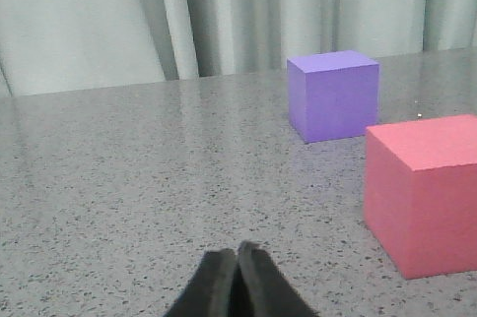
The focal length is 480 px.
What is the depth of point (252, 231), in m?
0.285
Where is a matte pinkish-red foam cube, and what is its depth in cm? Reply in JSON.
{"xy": [451, 182], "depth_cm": 21.5}
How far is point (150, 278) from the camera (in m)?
0.253
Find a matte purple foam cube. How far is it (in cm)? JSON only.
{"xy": [333, 86], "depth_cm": 38.3}
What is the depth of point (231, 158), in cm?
38.7
